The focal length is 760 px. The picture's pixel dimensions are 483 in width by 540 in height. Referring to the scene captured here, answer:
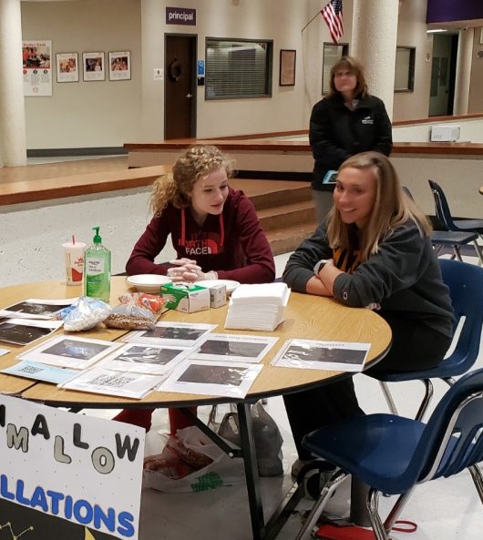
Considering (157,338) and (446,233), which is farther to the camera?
(446,233)

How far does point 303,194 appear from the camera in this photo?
8160 mm

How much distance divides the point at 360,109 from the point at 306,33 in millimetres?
9168

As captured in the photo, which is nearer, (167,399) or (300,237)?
(167,399)

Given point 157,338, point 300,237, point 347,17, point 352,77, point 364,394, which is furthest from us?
point 347,17

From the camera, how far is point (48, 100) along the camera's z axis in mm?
12843

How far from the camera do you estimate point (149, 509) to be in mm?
2569

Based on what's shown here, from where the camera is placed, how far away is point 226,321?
226 centimetres

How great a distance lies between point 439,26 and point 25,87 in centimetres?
834

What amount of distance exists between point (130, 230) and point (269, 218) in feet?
7.68

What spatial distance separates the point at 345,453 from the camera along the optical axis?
2.01 meters

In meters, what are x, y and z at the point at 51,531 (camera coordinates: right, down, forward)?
(-0.45, 0.63, 1.82)

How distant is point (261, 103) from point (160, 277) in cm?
1108

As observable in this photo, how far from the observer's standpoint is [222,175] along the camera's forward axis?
2.84 m

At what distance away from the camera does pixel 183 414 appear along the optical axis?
112 inches

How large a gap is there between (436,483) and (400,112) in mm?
13686

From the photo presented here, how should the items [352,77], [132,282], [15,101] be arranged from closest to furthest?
[132,282]
[352,77]
[15,101]

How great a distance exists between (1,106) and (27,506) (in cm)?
1028

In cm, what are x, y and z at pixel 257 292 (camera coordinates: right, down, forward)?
(5, 7, 226)

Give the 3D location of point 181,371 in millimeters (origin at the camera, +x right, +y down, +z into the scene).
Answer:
(-148, 252, 1897)

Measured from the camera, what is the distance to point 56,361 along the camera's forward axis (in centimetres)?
196

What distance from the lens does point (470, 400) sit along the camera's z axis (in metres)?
1.73
